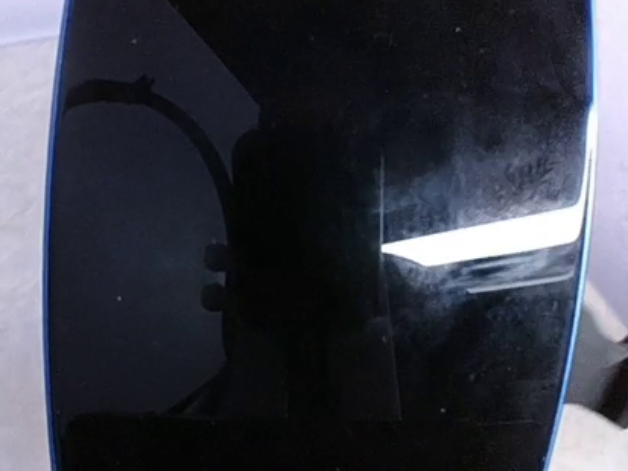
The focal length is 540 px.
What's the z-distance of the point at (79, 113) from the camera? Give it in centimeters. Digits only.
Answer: 6.1
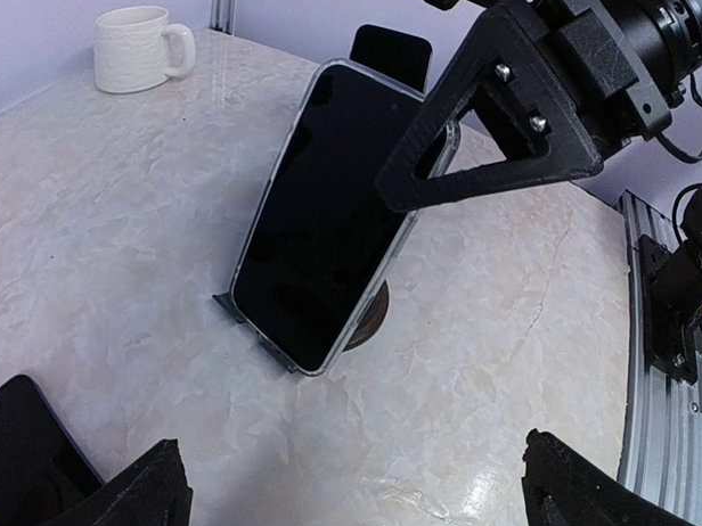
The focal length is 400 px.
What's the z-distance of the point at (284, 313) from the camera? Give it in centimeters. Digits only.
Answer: 21.1
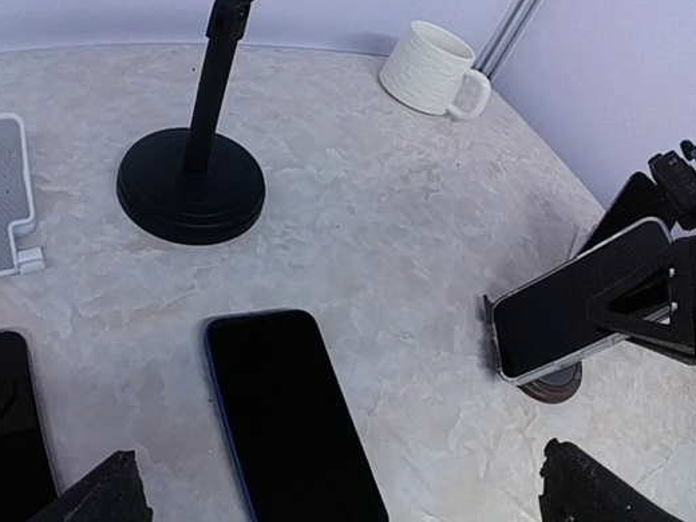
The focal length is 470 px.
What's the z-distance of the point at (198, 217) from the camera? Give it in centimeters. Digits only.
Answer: 30.4
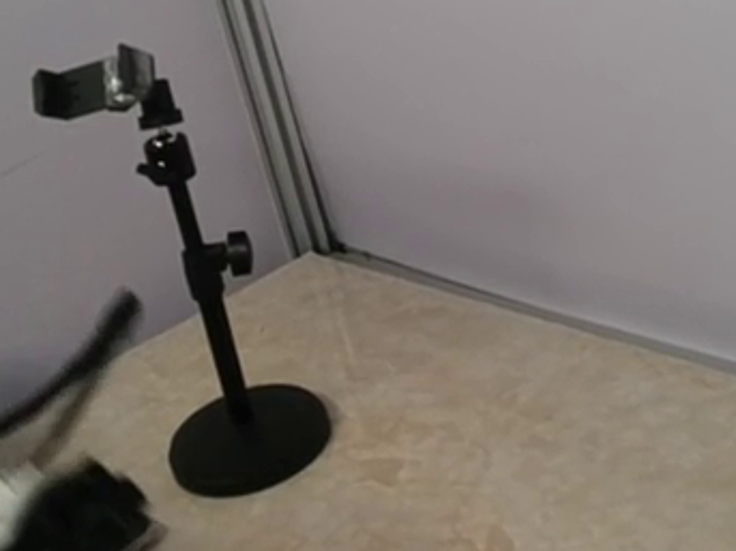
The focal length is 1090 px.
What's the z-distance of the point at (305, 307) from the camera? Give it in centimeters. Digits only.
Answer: 92.6
